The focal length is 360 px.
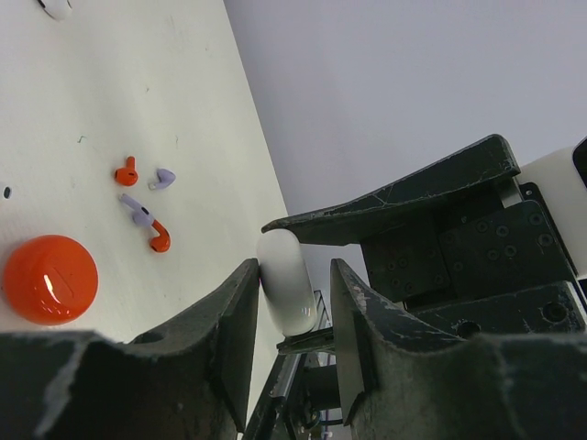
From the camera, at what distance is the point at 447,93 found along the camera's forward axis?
714 millimetres

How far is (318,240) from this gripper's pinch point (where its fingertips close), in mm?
48

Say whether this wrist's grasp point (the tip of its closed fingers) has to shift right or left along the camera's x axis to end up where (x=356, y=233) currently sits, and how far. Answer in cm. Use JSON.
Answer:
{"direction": "right", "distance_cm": 3.4}

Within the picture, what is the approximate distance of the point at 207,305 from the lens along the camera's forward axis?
94 millimetres

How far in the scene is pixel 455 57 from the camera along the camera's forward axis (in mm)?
699

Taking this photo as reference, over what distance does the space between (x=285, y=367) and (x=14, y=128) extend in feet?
1.420

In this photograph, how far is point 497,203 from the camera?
6.87 inches

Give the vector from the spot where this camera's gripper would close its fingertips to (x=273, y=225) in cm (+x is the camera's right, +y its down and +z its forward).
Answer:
(-1.0, -1.6, 2.1)

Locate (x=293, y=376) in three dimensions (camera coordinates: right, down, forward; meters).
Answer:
(-0.009, 0.225, 0.511)

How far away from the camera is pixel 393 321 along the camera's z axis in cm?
8.3

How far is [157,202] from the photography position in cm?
32.3

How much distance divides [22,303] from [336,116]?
0.678 meters

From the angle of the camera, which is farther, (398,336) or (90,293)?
(90,293)

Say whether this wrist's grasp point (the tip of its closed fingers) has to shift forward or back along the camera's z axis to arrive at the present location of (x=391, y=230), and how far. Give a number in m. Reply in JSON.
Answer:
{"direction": "forward", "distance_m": 0.060}

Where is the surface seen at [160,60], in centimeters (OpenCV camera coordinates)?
(-15.3, -17.6, 39.4)

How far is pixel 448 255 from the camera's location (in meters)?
0.185

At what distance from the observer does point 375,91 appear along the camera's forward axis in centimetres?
73.8

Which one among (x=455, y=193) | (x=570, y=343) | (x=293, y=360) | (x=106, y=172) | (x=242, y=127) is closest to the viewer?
(x=570, y=343)

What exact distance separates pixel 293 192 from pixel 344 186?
4.57 inches

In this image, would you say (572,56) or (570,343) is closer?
(570,343)

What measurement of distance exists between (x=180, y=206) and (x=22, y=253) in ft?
0.600

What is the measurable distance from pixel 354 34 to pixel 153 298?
2.174 ft

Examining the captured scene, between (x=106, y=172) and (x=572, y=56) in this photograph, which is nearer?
(x=106, y=172)

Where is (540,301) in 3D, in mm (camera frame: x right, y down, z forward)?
(98, 33, 143)

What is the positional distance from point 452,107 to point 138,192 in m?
0.643

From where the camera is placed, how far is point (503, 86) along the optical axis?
694 millimetres

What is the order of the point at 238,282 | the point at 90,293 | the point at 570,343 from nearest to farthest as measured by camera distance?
the point at 570,343
the point at 238,282
the point at 90,293
